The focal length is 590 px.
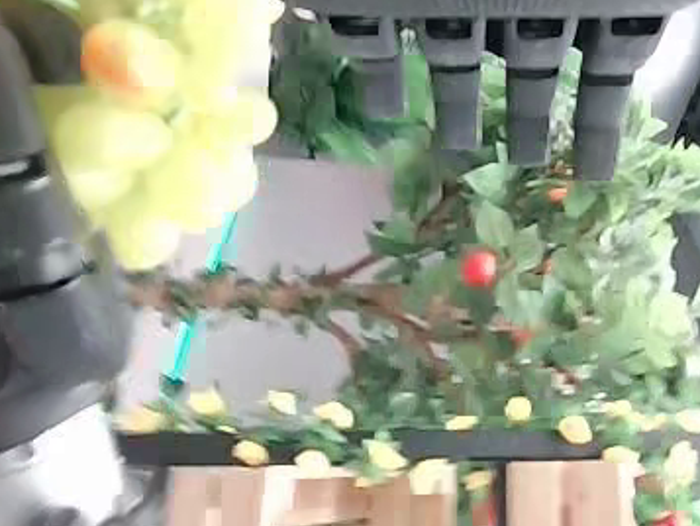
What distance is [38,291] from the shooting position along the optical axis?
15.1 centimetres

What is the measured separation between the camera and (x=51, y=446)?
0.624 feet

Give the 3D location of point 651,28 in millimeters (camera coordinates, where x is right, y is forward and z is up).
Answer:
(58, 102, 45)

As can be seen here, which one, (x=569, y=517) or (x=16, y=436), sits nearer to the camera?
(x=16, y=436)

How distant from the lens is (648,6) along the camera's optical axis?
0.231 feet

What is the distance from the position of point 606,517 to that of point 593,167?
1.953 feet

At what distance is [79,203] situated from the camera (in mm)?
156

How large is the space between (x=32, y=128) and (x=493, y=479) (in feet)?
2.19

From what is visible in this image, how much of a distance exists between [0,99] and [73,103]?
15 millimetres

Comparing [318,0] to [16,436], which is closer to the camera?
[318,0]

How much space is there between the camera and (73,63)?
15.7 centimetres

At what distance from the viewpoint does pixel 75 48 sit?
0.16m

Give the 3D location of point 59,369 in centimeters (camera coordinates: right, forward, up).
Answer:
(-6.8, 16.8, -2.5)

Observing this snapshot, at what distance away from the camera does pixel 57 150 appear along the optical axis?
5.95 inches

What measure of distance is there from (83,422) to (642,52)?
179 mm

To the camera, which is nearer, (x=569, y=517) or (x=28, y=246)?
(x=28, y=246)

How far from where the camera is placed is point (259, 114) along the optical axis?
0.596ft
